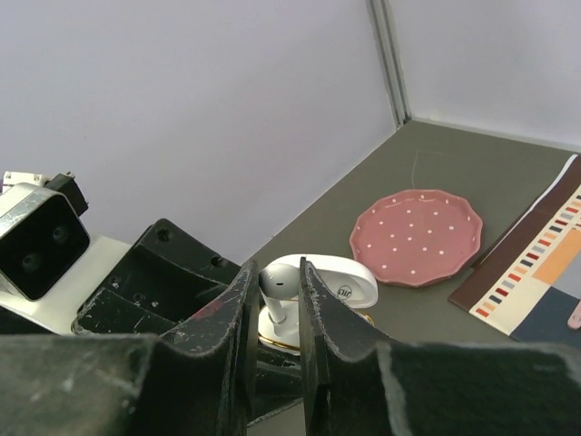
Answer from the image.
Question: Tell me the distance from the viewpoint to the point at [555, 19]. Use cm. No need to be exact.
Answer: The camera is 51 centimetres from the point at [555, 19].

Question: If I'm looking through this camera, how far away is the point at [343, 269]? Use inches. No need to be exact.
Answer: The camera is 6 inches from the point at [343, 269].

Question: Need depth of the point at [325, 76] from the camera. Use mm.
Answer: About 704 millimetres.

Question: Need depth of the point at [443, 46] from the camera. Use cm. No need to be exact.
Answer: The depth is 67 centimetres.

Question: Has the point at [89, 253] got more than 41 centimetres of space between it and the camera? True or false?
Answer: False

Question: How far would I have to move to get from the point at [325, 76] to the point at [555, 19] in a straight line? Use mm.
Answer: Straight line: 368 millimetres.

